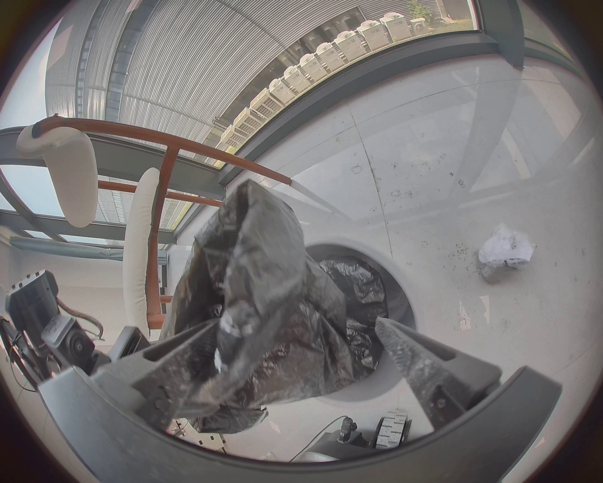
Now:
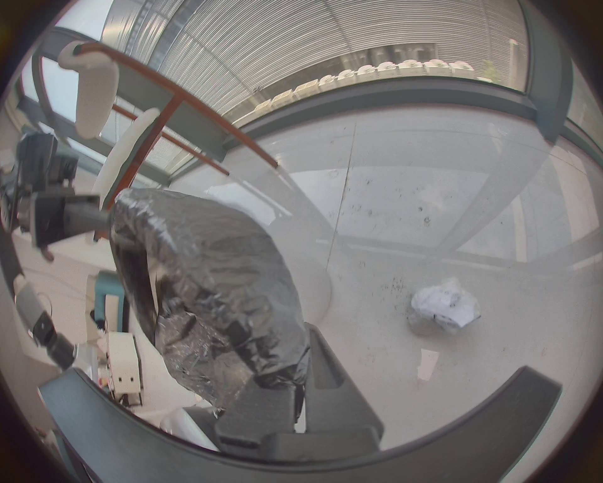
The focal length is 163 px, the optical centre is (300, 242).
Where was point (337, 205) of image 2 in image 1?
[375, 197]
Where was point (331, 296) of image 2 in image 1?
[407, 284]
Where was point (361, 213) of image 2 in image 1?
[402, 197]
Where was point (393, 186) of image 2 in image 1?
[419, 161]
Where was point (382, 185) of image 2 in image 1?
[409, 164]
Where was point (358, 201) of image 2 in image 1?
[394, 187]
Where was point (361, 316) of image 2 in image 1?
[442, 289]
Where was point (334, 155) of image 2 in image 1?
[347, 151]
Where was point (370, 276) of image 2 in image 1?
[436, 251]
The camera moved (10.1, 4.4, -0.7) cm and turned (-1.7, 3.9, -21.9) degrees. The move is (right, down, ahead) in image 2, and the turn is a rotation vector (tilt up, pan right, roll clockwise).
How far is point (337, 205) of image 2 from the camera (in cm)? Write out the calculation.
Same point in image 1: (375, 197)
Lens distortion: too large to triangulate
Estimated depth ≈ 39.4 cm
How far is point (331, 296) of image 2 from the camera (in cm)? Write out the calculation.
Same point in image 1: (407, 284)
Lens distortion: too large to triangulate
Estimated depth ≈ 34.1 cm
